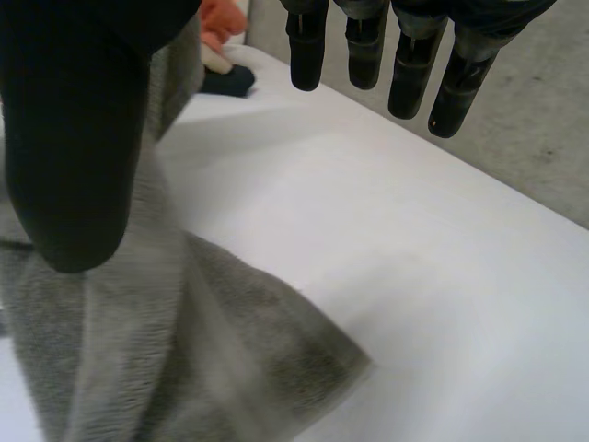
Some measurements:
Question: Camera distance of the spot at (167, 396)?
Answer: roughly 233 millimeters

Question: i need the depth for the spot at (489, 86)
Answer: roughly 611 millimeters

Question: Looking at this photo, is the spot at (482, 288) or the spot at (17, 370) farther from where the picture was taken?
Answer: the spot at (482, 288)

